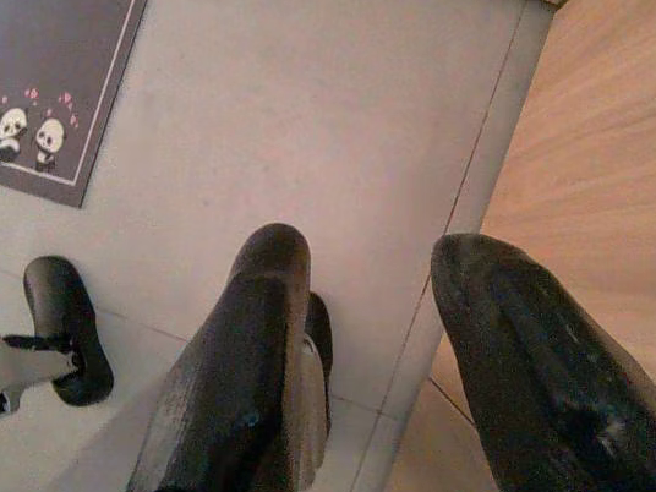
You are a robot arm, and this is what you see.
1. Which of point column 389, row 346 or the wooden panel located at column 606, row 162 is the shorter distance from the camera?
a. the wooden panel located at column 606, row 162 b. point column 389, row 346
a
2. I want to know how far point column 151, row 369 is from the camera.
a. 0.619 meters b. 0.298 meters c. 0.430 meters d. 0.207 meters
a
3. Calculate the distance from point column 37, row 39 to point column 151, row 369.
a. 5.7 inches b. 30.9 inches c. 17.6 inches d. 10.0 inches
c
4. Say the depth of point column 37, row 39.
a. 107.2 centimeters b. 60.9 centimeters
b
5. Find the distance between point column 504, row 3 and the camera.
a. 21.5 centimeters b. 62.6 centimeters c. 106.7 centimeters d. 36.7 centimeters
b
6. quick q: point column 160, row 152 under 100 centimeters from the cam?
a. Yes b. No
a
